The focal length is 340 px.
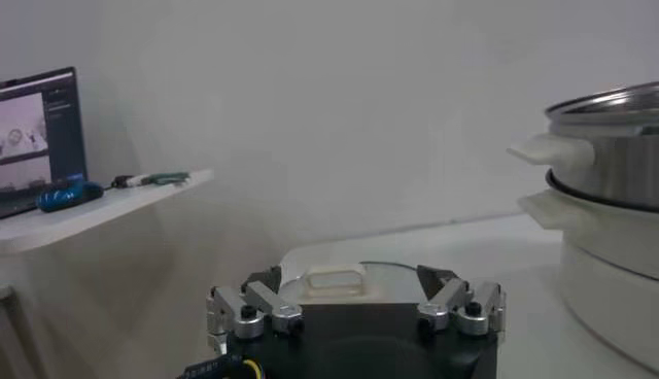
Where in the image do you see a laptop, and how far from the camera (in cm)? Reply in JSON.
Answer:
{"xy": [36, 124], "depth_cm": 65.2}

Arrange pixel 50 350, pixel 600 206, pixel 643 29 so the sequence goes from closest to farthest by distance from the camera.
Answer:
pixel 600 206 < pixel 643 29 < pixel 50 350

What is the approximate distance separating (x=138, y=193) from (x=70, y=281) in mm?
622

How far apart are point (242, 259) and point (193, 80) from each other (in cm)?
40.2

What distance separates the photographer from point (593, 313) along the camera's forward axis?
1.006ft

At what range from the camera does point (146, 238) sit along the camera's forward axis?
808 millimetres

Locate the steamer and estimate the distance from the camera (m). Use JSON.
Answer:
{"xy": [607, 134], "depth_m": 0.252}

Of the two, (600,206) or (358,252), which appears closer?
(600,206)

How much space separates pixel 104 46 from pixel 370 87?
57.0cm

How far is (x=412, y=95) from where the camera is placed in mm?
641

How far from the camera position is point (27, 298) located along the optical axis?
2.983ft

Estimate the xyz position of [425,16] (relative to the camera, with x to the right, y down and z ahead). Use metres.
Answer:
(0.167, -0.316, 0.605)

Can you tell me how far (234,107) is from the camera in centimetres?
70.0

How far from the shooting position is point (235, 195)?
0.745 meters

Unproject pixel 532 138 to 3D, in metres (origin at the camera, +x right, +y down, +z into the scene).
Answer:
(0.199, -0.054, 0.333)

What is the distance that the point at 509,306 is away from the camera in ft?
1.315

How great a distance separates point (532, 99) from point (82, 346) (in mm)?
1246

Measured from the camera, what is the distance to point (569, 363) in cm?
30.4

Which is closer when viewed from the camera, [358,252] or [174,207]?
[358,252]
